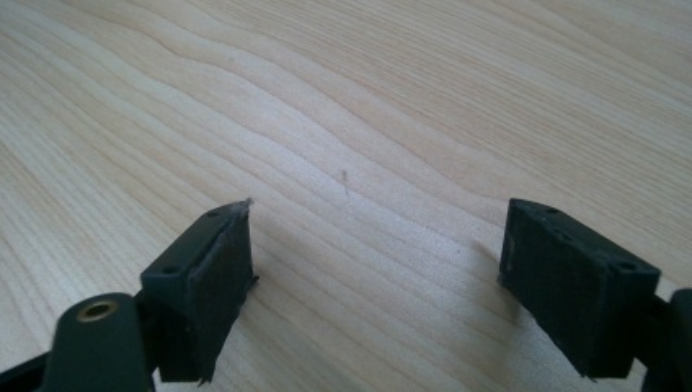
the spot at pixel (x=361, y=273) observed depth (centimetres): 10.7
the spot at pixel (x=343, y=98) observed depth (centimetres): 14.0
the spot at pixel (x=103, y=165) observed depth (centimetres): 12.6
